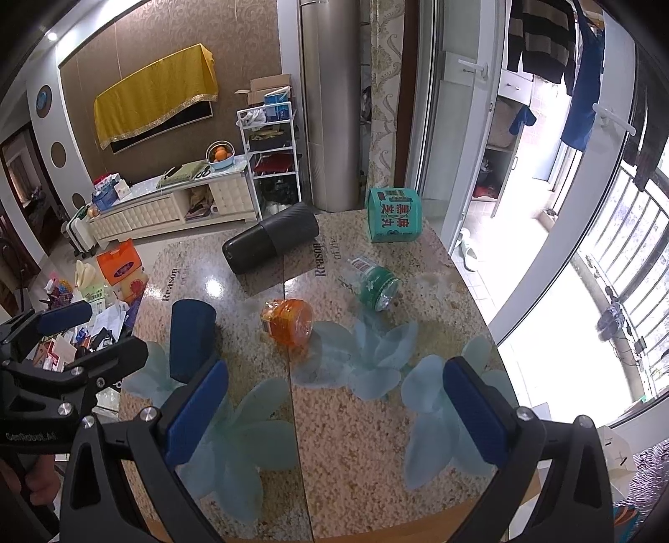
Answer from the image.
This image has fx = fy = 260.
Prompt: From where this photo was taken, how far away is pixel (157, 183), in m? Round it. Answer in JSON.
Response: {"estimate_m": 1.45}

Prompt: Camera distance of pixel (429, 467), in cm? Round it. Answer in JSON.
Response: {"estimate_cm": 25}

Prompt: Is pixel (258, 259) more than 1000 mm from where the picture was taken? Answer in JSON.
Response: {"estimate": false}

